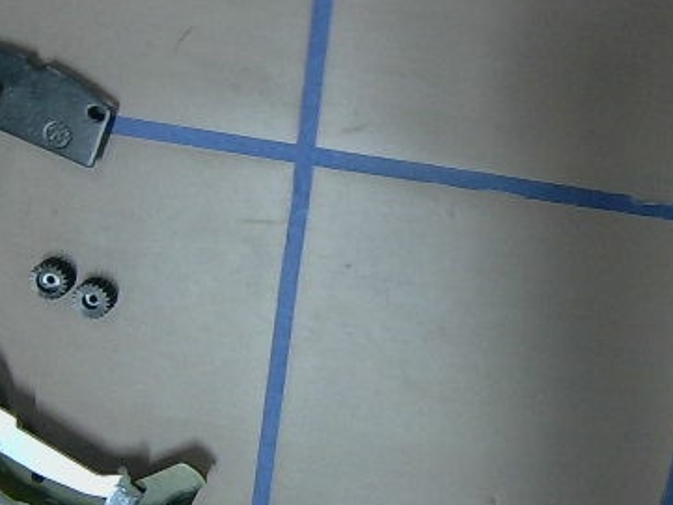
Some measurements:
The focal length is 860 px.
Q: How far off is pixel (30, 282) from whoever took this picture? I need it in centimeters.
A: Depth: 50.9 cm.
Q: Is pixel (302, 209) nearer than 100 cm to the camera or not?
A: yes
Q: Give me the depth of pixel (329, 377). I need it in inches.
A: I'd estimate 19.9 in.
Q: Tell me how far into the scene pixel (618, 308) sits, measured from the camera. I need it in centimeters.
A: Looks like 47.0 cm.
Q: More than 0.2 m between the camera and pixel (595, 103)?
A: yes
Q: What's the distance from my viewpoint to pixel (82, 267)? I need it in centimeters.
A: Pixel (82, 267) sits about 50.3 cm away.
